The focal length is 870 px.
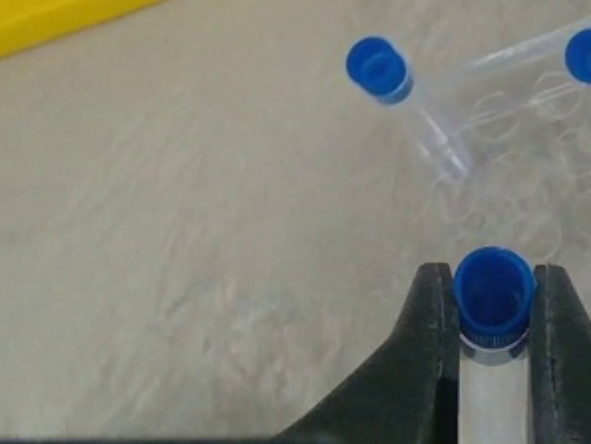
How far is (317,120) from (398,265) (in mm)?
62

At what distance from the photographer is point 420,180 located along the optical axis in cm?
28.7

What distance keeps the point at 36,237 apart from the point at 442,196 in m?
0.150

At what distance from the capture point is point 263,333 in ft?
0.968

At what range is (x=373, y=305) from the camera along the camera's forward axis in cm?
28.2

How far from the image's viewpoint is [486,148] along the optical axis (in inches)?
11.02

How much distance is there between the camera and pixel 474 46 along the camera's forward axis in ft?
0.957

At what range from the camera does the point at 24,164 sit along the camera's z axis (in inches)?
13.82

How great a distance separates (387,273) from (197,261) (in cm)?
6.8

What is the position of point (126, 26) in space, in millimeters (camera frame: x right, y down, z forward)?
(-62, -75, 352)

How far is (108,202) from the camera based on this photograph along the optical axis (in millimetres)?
333

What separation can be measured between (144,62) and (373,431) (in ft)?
0.924

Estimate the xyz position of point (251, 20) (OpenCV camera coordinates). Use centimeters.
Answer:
(-1.5, -7.4, 33.0)

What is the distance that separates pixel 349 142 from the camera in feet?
0.988

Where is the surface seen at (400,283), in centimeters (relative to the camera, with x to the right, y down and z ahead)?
(3.4, 2.0, 28.1)

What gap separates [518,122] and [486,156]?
1.6 centimetres

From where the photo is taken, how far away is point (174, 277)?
0.314 metres

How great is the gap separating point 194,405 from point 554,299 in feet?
0.646
